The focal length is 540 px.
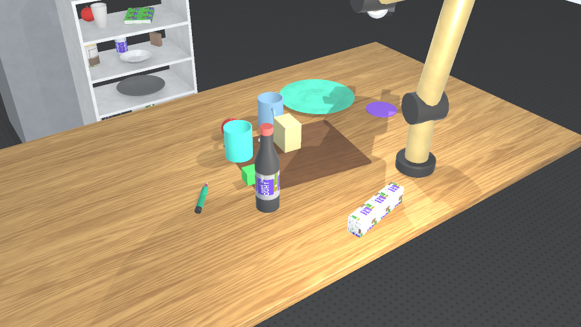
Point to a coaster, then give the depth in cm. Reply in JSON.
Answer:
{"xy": [381, 109], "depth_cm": 179.3}

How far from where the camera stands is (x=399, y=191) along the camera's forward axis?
1.354 m

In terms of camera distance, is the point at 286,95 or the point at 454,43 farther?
the point at 286,95

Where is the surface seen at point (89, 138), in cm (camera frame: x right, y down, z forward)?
(-60.2, -7.5, 163.2)

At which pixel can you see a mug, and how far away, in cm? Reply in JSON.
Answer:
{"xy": [269, 108], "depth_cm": 162.8}

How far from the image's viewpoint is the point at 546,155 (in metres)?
1.580

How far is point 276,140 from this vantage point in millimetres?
1601

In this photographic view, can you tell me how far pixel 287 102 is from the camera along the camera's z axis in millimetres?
1811

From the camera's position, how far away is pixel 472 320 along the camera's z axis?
2077 millimetres

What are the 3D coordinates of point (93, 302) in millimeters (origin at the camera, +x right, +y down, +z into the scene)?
(-402, 283, 1109)

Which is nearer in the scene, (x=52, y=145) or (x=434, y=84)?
(x=434, y=84)

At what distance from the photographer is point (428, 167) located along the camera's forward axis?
146.7cm

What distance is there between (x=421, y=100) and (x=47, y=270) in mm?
959

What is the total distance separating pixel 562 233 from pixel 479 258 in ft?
1.514

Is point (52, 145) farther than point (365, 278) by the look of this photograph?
No

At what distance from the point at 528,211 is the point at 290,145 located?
5.199ft

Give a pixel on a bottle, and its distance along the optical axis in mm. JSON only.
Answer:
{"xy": [266, 172], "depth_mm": 1282}

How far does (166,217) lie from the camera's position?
1334mm

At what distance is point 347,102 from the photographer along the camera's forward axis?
1.815 metres

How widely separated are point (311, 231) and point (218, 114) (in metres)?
0.634
